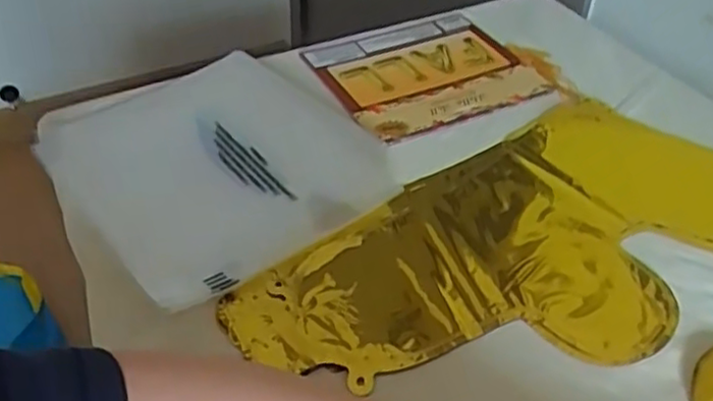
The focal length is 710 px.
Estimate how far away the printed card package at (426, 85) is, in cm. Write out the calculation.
Opposite edges: (301, 54), (551, 90)
Physical span ~ 24.6 cm
Span in pixels = sqrt((551 - 301)**2 + (90 - 54)**2) = 253 px
Distance from the camera = focal length * physical span / span in pixels = 710 * 24.6 / 253 = 69.0 cm
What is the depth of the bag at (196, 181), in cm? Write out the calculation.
Opposite edges: (125, 268), (379, 141)
Physical span ~ 22.9 cm
Span in pixels = sqrt((379 - 125)**2 + (268 - 141)**2) = 284 px
Distance from the camera = focal length * physical span / span in pixels = 710 * 22.9 / 284 = 57.2 cm
